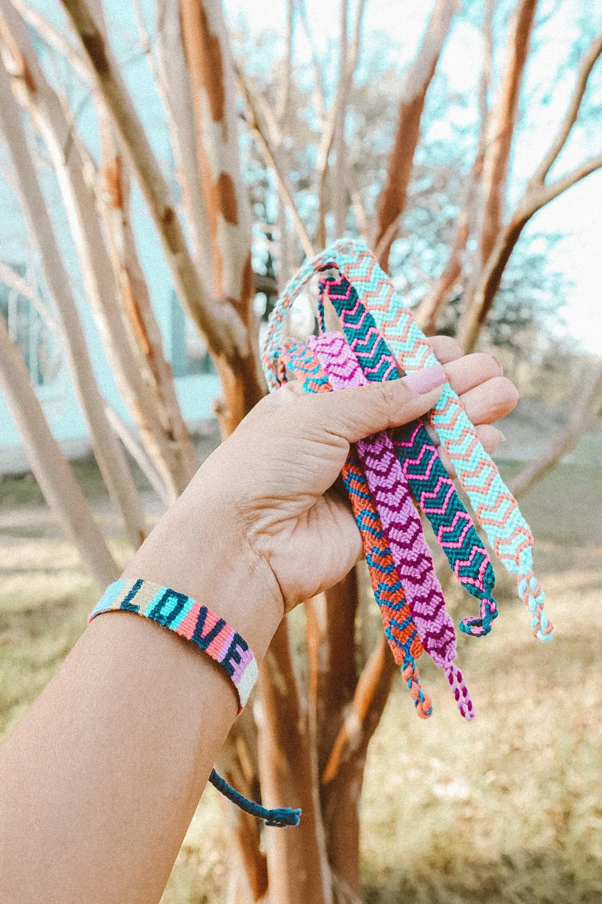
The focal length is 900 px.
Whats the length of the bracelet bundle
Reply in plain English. 0.163 metres end to end.
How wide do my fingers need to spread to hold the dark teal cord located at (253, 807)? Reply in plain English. About 0.004 metres across.
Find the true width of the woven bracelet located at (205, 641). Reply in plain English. Somewhere near 0.011 metres.
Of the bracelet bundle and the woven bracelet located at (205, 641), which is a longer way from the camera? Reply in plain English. It would be the bracelet bundle.
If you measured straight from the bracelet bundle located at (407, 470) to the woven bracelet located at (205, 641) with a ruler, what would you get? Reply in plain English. I'd say 0.096 metres.
